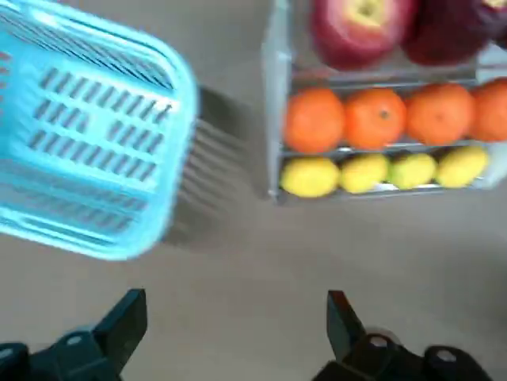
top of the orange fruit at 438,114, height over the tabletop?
It reaches 6.4 inches.

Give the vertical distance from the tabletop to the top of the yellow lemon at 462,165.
Its top is 1.5 inches up.

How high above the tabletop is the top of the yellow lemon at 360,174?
Its top is 2.0 inches up.

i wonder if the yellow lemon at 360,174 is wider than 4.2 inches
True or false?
False.

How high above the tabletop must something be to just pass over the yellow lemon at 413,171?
It reaches 1.7 inches.

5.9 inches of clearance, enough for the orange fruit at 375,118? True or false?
True.

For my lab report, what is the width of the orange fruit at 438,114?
Looks like 2.9 inches.

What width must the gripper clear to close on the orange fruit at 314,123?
It measures about 2.5 inches.

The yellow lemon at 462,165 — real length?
around 3.2 inches

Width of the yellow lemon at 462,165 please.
That'd be about 2.3 inches.

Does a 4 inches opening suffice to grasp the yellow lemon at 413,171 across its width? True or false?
True.

